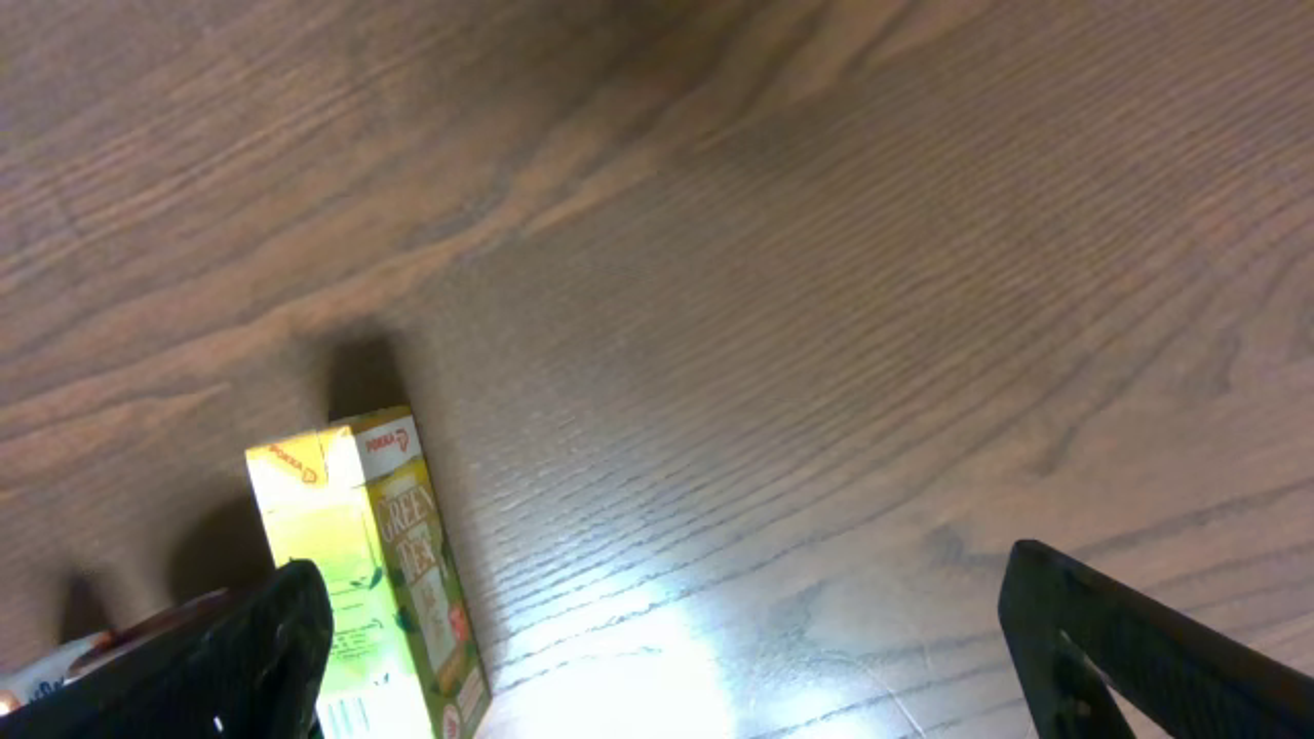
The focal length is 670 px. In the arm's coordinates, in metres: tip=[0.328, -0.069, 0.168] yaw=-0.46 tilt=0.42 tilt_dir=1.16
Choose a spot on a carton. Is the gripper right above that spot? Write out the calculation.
Carton: pixel (339, 479)
Spot straight below the gripper: (663, 448)
Gap right in the image: about -0.107 m
Gap up in the image: about -0.004 m
Image right, in the arm's axes = (cos(yaw), sin(yaw)) = (cos(-0.46), sin(-0.46)) = (0.896, -0.444)
Image up, in the arm's axes = (-sin(yaw), cos(yaw)) = (0.444, 0.896)
Move = gap right * image right + gap up * image up = -0.107 * (0.896, -0.444) + (-0.004) * (0.444, 0.896) = (-0.098, 0.044) m
Target = tip + move = (0.328, -0.069) + (-0.098, 0.044) = (0.230, -0.025) m
Distance to move = sqrt((-0.098)^2 + 0.044^2) = 0.107 m
Lined up (within 0.02 m)? 0.107 >= 0.02, so no
